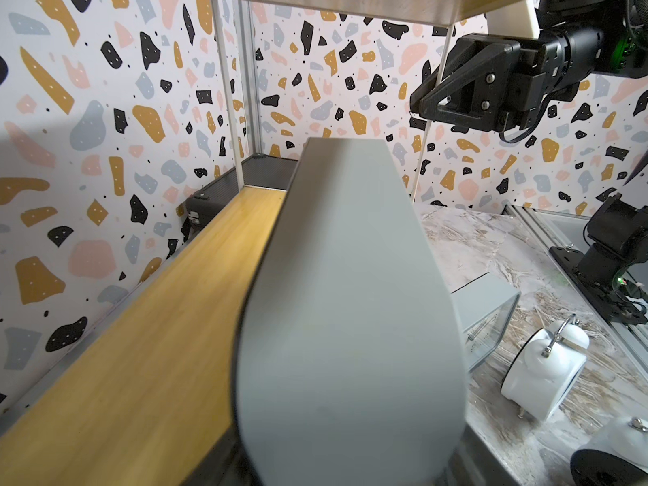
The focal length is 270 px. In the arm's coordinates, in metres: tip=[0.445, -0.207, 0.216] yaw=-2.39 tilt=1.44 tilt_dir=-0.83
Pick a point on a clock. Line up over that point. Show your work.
Clock: at (544, 370)
Going straight down, the gripper lands at: (350, 407)
Offset right in the picture ≈ 0.195 m
Offset up in the picture ≈ 0.105 m
Picture right, in the arm's axes = (cos(yaw), sin(yaw)) = (cos(-2.39), sin(-2.39)) = (-0.731, -0.683)
Picture up, in the arm's axes = (-sin(yaw), cos(yaw)) = (0.683, -0.731)
Move = offset right × picture right + offset up × picture up = 0.195 × (-0.731, -0.683) + 0.105 × (0.683, -0.731) = (-0.071, -0.210) m
New position = tip + move = (0.445, -0.207) + (-0.071, -0.210) = (0.374, -0.417) m
Distance to move = √((-0.071)² + (-0.210)²) = 0.222 m
Lined up before moving (within 0.02 m)? 0.222 ≥ 0.02, so no
